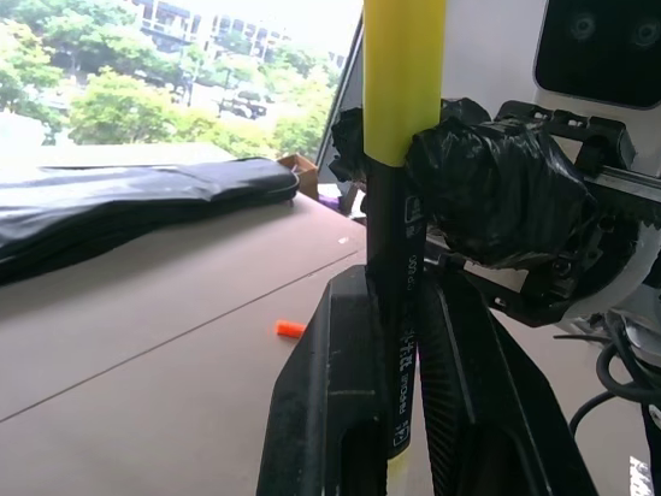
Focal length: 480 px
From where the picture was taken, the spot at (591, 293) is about 12.0 cm away.
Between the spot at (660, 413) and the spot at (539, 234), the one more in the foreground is the spot at (539, 234).
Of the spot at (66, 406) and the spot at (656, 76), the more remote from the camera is the spot at (66, 406).
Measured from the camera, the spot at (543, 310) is 12.1 cm away.
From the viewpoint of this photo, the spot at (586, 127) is 12.4 cm away.
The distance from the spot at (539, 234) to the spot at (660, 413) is 21.2 cm.
